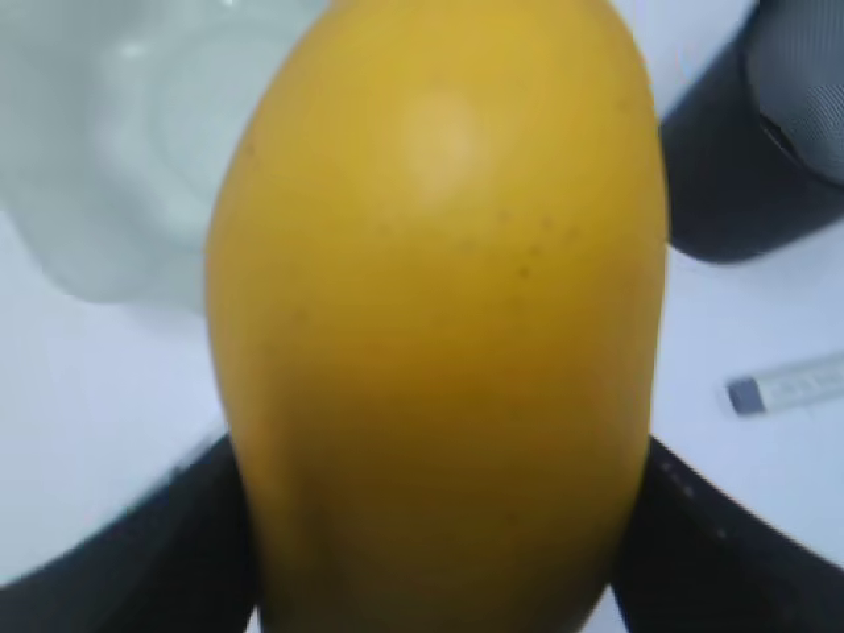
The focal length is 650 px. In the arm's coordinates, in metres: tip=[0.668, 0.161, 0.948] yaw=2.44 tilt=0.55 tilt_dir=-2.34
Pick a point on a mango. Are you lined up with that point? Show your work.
Mango: at (443, 318)
Going straight down, the gripper lands at: (434, 464)
Error right in the image ≈ -0.003 m
Error up in the image ≈ 0.019 m
Image right, in the arm's axes = (cos(yaw), sin(yaw)) = (cos(2.44), sin(2.44)) = (-0.764, 0.645)
Image up, in the arm's axes = (-sin(yaw), cos(yaw)) = (-0.645, -0.764)
Move = error right * image right + error up * image up = -0.003 * (-0.764, 0.645) + 0.019 * (-0.645, -0.764) = (-0.010, -0.016) m
Goal = tip + move = (0.668, 0.161) + (-0.010, -0.016) = (0.658, 0.145) m
Length of the move = sqrt((-0.010)^2 + (-0.016)^2) = 0.019 m
Lined up (within 0.02 m)? 0.019 < 0.02, so yes
